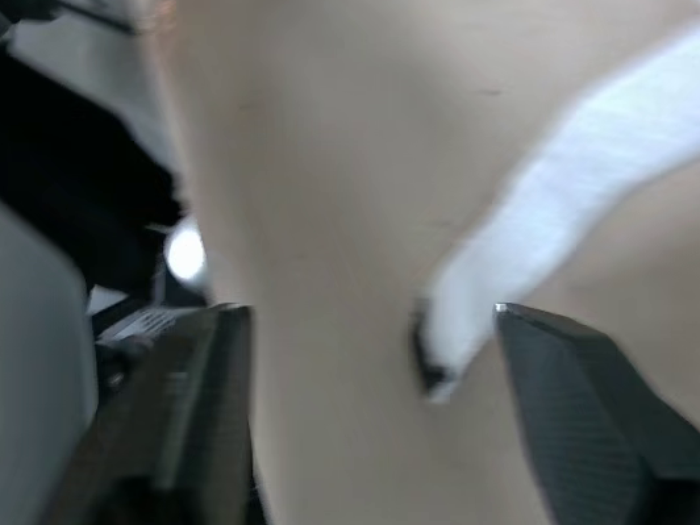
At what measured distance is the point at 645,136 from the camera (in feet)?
0.436

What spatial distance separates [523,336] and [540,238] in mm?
52

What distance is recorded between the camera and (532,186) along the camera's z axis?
14.3 centimetres

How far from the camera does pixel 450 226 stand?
153 millimetres

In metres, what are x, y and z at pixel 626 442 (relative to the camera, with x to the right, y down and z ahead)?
(0.034, 0.022, 0.063)

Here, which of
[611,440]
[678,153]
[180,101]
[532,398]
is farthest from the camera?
[180,101]

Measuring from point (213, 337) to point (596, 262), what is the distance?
0.327 feet

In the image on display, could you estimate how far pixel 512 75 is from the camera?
0.519ft

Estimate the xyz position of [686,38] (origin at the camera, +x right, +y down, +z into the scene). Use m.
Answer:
(0.085, -0.057, 0.134)

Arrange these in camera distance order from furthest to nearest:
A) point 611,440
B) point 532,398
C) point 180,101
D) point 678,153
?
1. point 180,101
2. point 678,153
3. point 532,398
4. point 611,440

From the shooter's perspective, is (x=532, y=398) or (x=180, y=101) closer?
(x=532, y=398)

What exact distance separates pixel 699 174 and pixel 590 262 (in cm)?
3.2

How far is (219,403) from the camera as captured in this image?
68 millimetres

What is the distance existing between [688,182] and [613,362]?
0.076m

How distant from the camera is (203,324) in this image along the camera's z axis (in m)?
0.079

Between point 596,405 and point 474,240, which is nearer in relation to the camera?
point 596,405

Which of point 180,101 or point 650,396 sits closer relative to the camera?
point 650,396

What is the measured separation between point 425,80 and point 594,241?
0.256ft

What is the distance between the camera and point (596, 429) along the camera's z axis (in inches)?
2.70

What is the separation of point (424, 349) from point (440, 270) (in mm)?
23

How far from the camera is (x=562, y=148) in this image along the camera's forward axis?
0.467 ft

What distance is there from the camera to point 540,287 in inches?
5.31

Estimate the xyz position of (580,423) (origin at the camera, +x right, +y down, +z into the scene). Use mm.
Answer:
(32, 22, 72)
